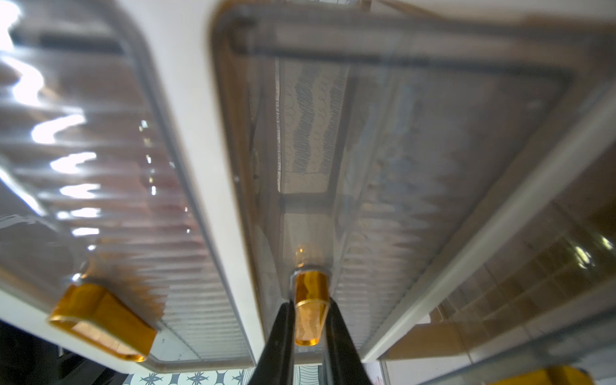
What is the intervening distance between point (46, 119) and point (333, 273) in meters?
0.104

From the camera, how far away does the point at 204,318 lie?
0.427 ft

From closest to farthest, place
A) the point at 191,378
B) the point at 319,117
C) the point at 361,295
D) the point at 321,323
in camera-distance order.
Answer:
the point at 319,117
the point at 321,323
the point at 361,295
the point at 191,378

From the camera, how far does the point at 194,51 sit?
0.040 meters

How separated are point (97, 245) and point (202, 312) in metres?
0.077

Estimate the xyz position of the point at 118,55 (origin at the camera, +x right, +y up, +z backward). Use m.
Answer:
(-0.036, 0.024, -0.040)

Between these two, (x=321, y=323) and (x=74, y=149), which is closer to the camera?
(x=74, y=149)

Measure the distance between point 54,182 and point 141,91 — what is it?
0.106ft

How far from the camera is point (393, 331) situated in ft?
0.446

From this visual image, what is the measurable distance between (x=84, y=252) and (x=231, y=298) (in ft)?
0.195

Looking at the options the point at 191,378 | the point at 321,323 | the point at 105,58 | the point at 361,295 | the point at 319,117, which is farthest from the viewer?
the point at 191,378

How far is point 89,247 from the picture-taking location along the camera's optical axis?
6.5cm

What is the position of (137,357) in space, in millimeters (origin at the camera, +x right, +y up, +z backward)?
(-98, -88, -129)

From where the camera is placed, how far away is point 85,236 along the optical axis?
6.2cm

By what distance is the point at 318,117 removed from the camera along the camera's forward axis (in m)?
0.061

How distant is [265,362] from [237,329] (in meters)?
0.089

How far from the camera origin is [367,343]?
15.4cm

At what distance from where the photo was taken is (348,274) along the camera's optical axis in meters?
0.109

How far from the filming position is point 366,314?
0.427 feet

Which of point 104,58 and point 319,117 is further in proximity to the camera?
point 319,117

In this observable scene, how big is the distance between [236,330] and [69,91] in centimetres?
14.1

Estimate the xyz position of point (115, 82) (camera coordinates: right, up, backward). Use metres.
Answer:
(-0.038, 0.020, -0.042)

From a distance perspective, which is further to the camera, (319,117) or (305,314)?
(305,314)
